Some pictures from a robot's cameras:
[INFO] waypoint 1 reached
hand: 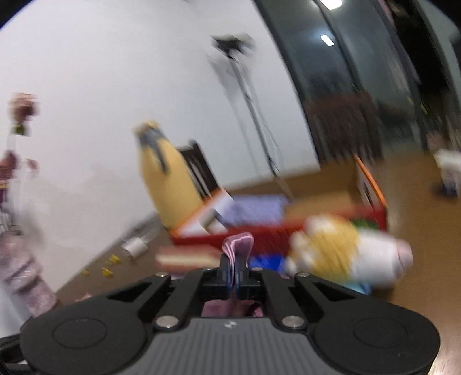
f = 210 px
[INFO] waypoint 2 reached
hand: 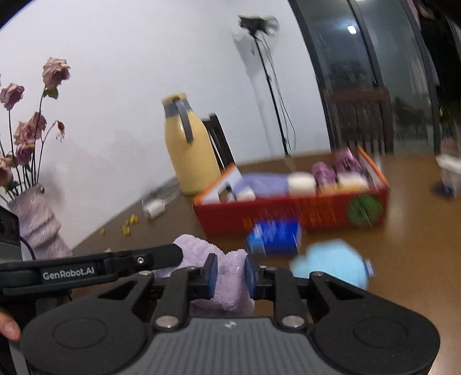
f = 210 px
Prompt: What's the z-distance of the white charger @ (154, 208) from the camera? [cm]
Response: 57.9 cm

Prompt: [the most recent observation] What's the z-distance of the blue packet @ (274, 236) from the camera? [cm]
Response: 30.1 cm

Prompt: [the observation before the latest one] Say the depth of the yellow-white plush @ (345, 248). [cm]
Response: 15.8 cm

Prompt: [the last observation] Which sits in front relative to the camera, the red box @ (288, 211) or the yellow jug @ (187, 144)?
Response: the red box

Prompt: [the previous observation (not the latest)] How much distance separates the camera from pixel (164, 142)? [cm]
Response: 56.0 cm

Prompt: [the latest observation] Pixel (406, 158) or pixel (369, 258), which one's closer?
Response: pixel (369, 258)

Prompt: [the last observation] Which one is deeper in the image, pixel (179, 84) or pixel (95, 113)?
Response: pixel (179, 84)

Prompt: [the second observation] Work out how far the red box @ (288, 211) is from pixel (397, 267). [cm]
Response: 18.2 cm

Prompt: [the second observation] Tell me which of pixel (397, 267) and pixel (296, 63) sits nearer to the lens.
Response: pixel (397, 267)

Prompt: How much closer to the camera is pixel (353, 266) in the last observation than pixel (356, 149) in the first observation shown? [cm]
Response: 90.4 cm

